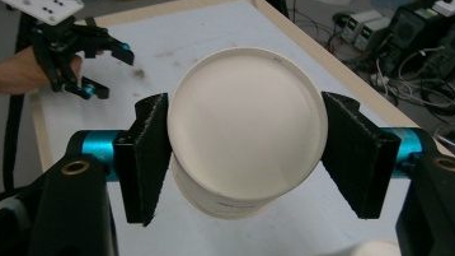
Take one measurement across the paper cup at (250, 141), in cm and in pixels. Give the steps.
Physical span: about 5.7 cm
Edge pixels: (199, 61), (282, 192)
Span in the image = sqrt((282 - 199)^2 + (192 - 61)^2) = 155 px
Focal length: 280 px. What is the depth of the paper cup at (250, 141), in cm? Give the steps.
Depth = focal length * physical span / span in the image = 280 * 5.7 / 155 = 10.3 cm
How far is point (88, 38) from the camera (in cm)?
41.5
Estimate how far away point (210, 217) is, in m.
0.353
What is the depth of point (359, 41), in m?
1.689
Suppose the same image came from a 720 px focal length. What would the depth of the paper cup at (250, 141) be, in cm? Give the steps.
Depth = focal length * physical span / span in the image = 720 * 5.7 / 155 = 26.5 cm
